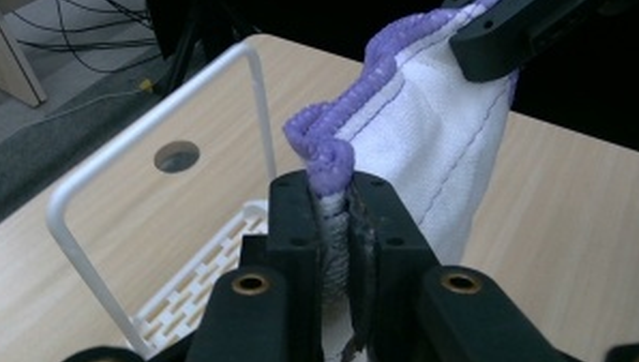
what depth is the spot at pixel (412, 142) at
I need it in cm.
Roughly 12.2 centimetres
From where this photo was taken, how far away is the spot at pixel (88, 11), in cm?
Roughly 198.0 centimetres
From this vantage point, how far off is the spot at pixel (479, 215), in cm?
Roughly 43.0 centimetres
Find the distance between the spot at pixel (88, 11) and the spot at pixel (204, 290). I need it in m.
Roughly 2.041 metres
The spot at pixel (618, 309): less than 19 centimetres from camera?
No
